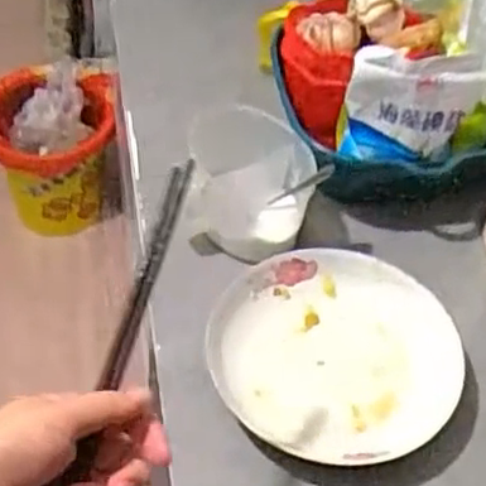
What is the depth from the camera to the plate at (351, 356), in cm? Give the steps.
Opposite edges: (205, 356), (465, 356)
Actual size parallel to the image plane ≈ 20.7 cm
Apparent size = 465 − 205 = 260 px
Focal length ≈ 810 px
Depth = focal length × actual size / apparent size = 810 × 20.7 / 260 = 64.5 cm
